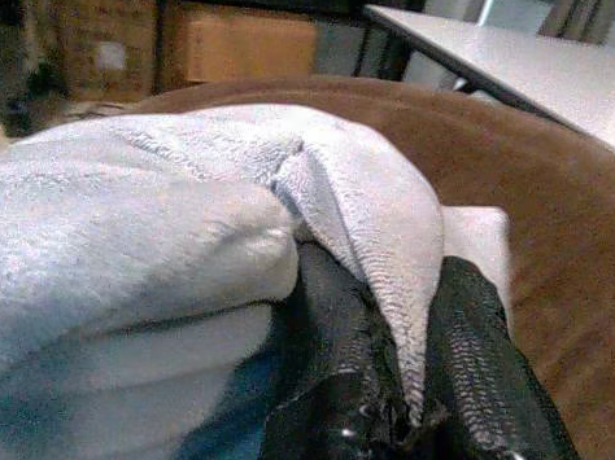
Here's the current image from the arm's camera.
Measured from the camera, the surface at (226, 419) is 0.078 m away.
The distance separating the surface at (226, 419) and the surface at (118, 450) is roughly 0.015 m.
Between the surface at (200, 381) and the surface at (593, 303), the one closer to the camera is the surface at (200, 381).
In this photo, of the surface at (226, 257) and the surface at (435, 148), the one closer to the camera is the surface at (226, 257).
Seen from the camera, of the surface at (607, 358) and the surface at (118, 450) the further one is the surface at (607, 358).
